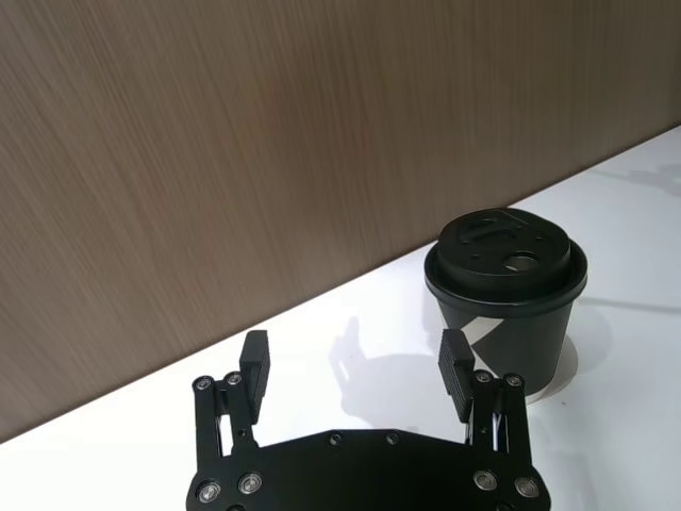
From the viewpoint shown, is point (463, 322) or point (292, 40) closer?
point (463, 322)

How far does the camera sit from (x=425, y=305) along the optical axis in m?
0.383

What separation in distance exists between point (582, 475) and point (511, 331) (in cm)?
8.0

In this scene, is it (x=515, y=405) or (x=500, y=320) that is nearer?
(x=515, y=405)

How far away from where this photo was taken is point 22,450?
0.319m

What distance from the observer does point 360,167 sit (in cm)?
39.3

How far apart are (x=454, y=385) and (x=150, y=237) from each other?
26.7 centimetres

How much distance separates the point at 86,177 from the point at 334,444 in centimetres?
27.4

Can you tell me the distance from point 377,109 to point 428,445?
0.320 metres

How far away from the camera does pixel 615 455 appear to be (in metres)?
0.218

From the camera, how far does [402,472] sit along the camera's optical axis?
111 mm

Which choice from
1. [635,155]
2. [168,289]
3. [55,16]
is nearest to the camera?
[55,16]

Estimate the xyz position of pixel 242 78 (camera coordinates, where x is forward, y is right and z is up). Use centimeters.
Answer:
(31.7, -7.4, 13.6)

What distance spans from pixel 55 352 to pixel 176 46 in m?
0.256

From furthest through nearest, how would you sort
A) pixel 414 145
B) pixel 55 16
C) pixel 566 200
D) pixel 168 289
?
1. pixel 566 200
2. pixel 414 145
3. pixel 168 289
4. pixel 55 16

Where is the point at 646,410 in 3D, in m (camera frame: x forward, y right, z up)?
(0.235, 0.174, -0.087)

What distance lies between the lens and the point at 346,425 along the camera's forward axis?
0.285m

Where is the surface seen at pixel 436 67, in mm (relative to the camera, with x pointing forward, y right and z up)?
(389, 91, 178)

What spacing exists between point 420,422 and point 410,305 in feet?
0.425

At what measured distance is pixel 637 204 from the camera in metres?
0.443

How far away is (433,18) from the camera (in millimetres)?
369

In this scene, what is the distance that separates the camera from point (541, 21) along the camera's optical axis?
424 mm

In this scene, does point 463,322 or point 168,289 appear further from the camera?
point 168,289
